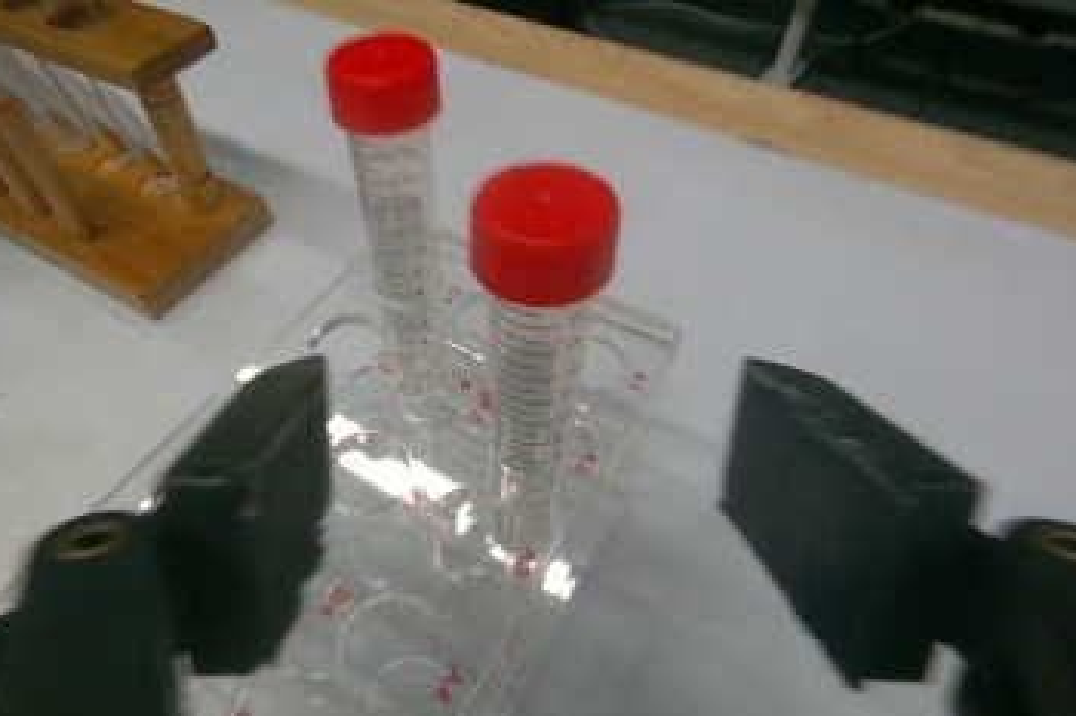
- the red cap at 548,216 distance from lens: 8.8 centimeters
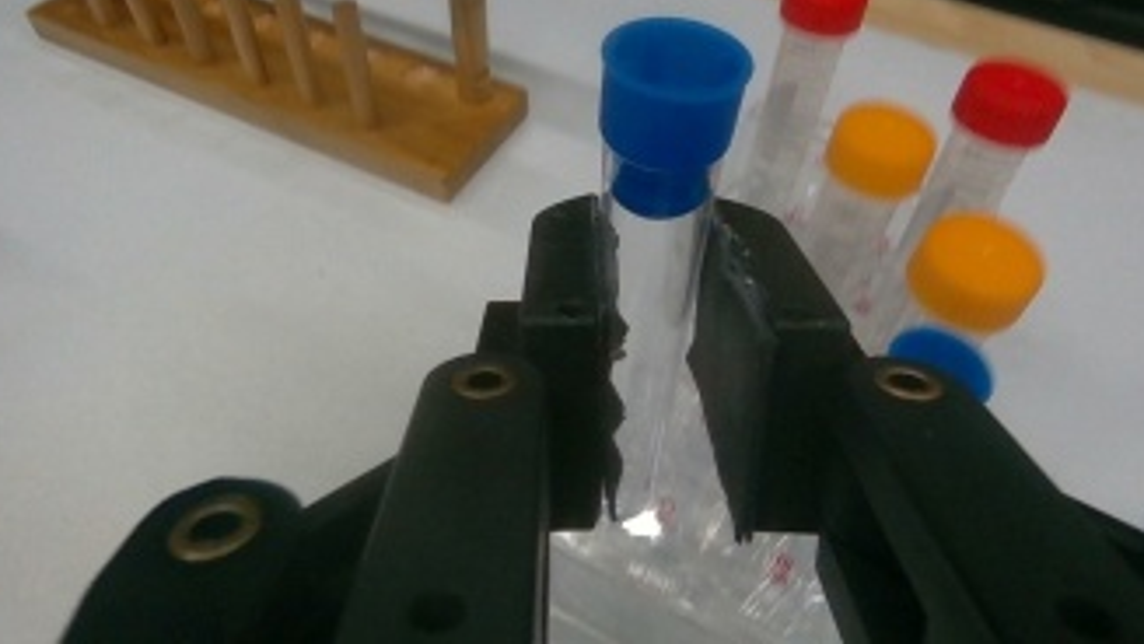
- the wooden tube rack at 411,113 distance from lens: 32.1 centimeters
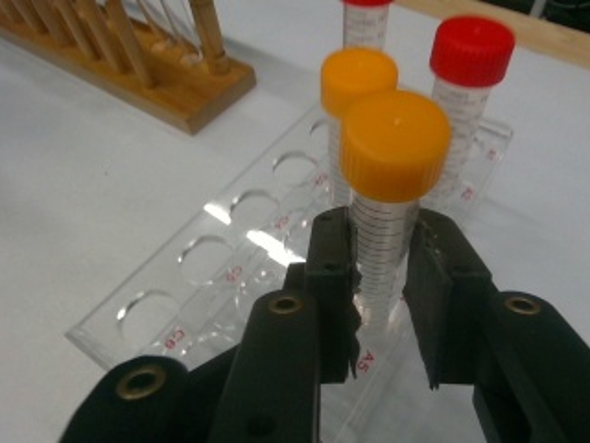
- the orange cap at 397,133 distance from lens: 6.0 centimeters
